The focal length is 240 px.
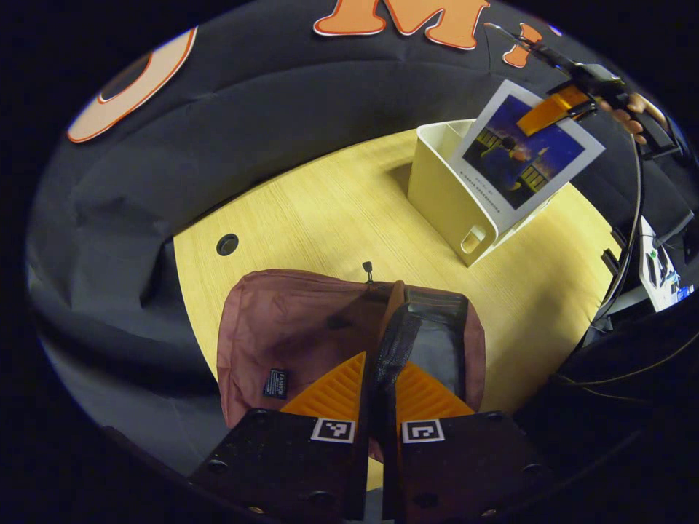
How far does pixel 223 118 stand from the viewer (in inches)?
11.14

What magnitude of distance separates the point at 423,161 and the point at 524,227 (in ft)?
1.075

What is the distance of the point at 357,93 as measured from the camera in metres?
0.352

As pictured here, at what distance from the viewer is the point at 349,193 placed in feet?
1.659

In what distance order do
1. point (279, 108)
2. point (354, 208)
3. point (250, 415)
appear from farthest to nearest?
1. point (354, 208)
2. point (279, 108)
3. point (250, 415)

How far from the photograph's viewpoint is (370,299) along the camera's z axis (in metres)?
0.318

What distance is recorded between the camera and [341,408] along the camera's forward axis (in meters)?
0.081

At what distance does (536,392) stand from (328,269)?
1.714 ft

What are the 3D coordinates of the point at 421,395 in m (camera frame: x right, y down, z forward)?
(0.032, 0.071, 0.088)

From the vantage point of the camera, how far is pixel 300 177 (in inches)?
21.19

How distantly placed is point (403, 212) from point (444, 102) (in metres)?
0.414

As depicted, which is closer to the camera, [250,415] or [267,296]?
[250,415]

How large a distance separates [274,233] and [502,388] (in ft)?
1.887

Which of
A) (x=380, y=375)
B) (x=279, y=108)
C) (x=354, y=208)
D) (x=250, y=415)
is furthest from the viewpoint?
(x=354, y=208)

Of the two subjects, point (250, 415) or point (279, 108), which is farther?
point (279, 108)

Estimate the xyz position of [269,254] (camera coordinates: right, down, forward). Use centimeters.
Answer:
(-16.2, -1.8, 44.8)

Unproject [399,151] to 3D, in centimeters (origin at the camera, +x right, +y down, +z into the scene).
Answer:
(13.0, -34.6, 56.5)

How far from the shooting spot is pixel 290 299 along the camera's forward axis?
1.008 ft

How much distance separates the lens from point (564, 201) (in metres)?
0.476

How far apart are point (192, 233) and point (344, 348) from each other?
1.588 ft

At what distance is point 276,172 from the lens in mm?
506

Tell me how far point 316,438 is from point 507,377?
0.433 m

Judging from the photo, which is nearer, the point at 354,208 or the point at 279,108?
the point at 279,108
